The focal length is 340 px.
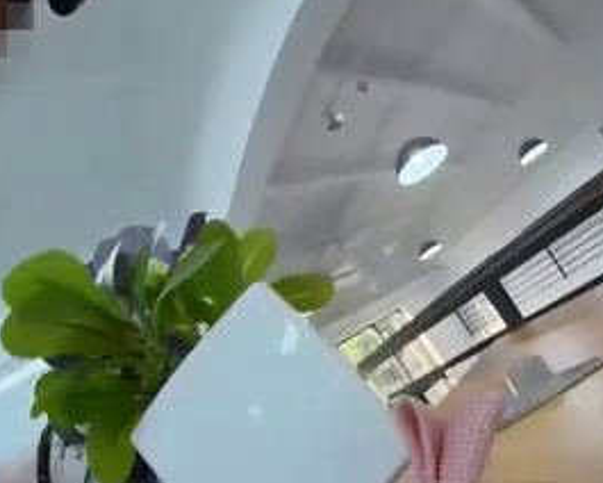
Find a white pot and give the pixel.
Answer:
(255, 420)

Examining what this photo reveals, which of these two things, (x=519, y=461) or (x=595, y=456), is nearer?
(x=595, y=456)

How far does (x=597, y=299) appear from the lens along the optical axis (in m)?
0.497

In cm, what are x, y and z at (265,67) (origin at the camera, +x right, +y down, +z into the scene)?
(-17.1, -67.7, 143.8)

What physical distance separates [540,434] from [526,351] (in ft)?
1.105

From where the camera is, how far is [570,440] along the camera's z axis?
0.194m

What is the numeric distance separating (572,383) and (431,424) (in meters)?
0.334

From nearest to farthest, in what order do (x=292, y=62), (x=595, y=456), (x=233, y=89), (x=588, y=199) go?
(x=595, y=456) → (x=588, y=199) → (x=292, y=62) → (x=233, y=89)

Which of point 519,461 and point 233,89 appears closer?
point 519,461

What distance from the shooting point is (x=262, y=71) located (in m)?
1.455

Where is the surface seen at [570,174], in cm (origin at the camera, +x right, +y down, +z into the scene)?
(401.1, -135.2, 448.0)

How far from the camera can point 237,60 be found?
63.04 inches

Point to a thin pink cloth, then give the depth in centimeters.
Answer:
(444, 454), 8.2 centimeters

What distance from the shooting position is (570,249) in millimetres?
4444

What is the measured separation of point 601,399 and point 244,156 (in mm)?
1690

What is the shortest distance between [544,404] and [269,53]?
1.481m

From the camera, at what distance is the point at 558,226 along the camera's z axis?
27.85 inches

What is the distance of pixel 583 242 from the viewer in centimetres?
427.6

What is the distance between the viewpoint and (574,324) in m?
0.465
